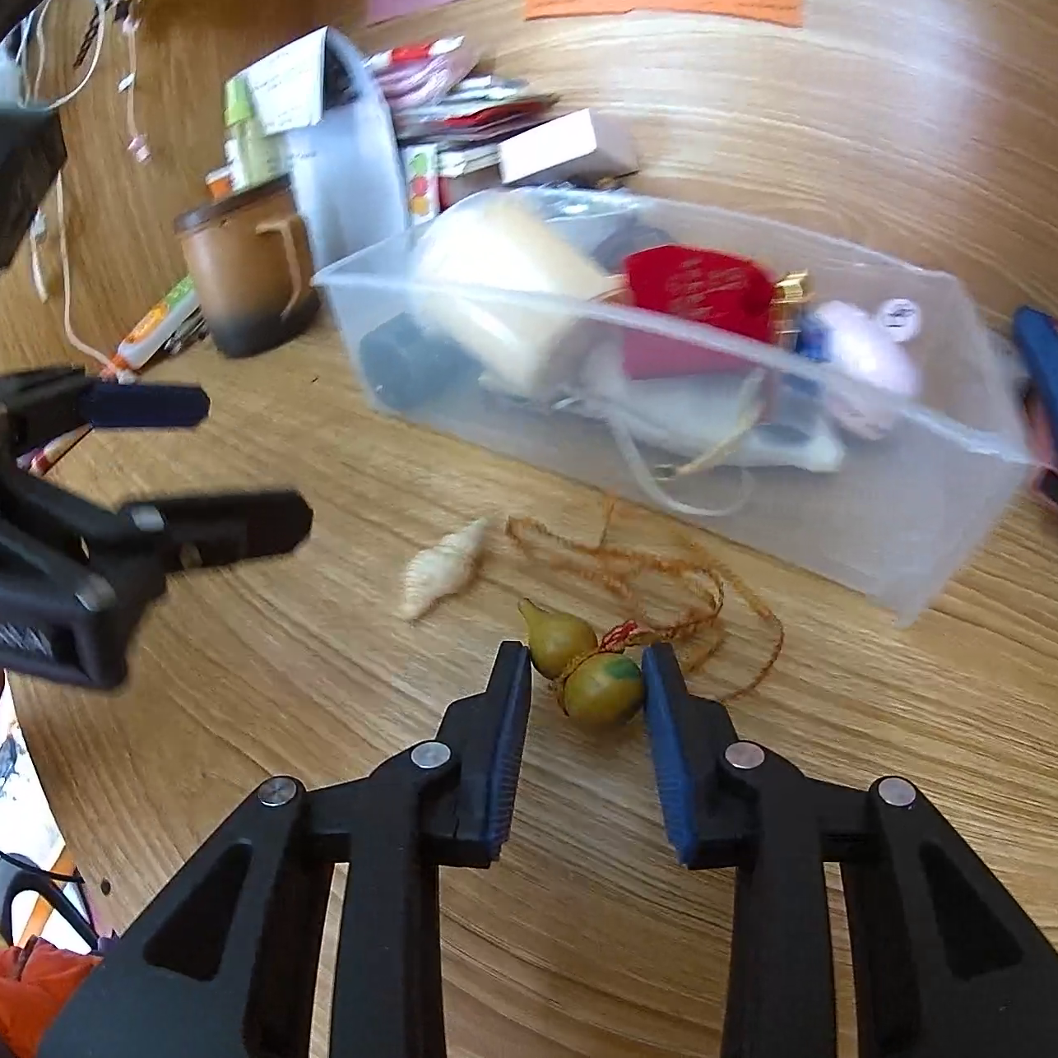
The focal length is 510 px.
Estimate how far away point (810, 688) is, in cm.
13.4
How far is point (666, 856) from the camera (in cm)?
10.5
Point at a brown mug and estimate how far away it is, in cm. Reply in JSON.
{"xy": [243, 243], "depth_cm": 21.8}
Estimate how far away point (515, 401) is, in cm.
17.4
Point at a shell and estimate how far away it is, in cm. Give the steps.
Location: (435, 573)
Endpoints: (430, 548), (458, 590)
Span in the image = sqrt((458 - 430)**2 + (590 - 548)**2) = 50 px
Actual span ~ 1.6 cm
Distance = focal length * actual span / span in the image = 510 * 1.6 / 50 = 16.3 cm
